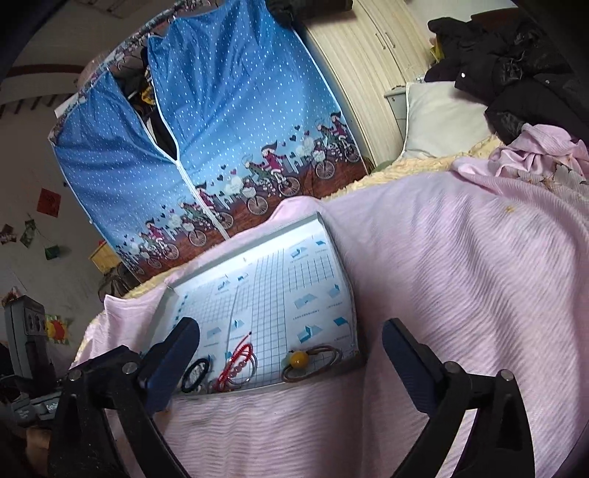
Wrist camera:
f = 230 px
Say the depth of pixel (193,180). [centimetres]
About 94.5 cm.
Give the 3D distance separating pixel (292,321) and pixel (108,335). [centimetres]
About 49.6 cm.
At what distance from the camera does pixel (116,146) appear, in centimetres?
About 81.0 cm.
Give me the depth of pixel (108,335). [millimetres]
About 400 mm.
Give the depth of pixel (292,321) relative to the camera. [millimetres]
About 254 mm.
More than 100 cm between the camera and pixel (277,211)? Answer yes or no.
No.
